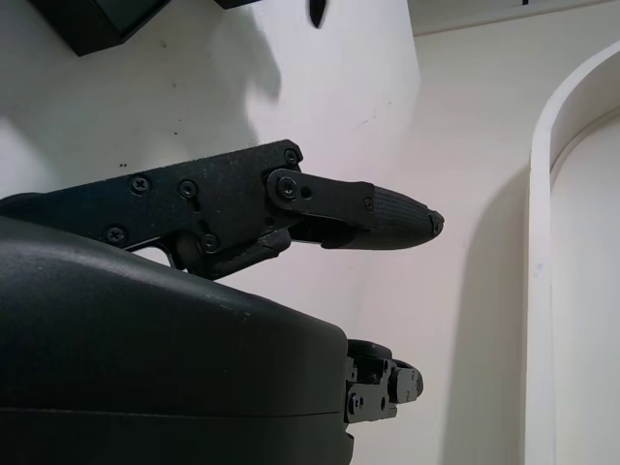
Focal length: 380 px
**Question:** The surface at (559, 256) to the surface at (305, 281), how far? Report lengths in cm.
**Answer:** I get 72.3 cm.

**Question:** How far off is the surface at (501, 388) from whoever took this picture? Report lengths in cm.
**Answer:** I'd say 89.6 cm.

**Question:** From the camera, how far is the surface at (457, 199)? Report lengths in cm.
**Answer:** It's roughly 114.4 cm from the lens.

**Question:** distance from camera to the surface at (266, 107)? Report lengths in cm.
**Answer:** I'd say 37.3 cm.

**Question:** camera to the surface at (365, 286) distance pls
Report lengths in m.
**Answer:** 0.687 m or so.

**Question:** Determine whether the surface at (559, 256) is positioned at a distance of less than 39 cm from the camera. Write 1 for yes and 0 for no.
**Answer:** 0

